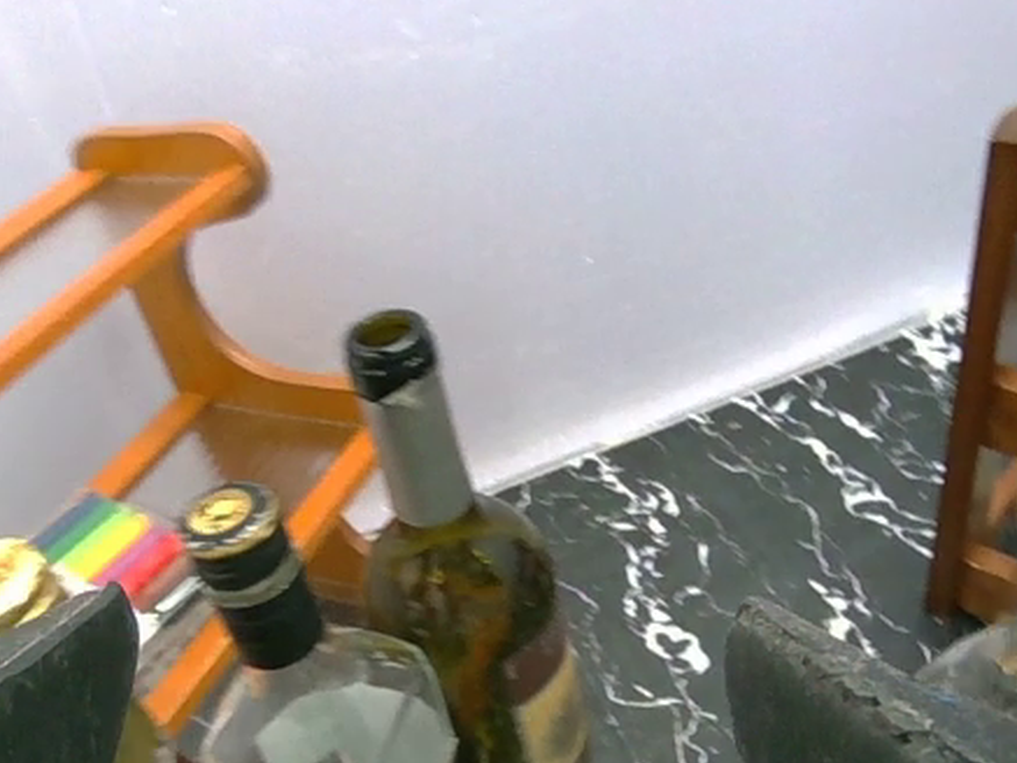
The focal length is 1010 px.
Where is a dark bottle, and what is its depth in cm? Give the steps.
Position in the image: (459, 559)
Opposite edges: (401, 639), (552, 565)
Span in the image = sqrt((552 - 401)^2 + (639 - 565)^2) = 168 px
Real span: about 6.1 cm
Distance = focal length * real span / span in the image = 1010 * 6.1 / 168 = 36.7 cm
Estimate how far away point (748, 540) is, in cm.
60.9
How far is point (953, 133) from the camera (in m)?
0.686
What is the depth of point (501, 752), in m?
0.386
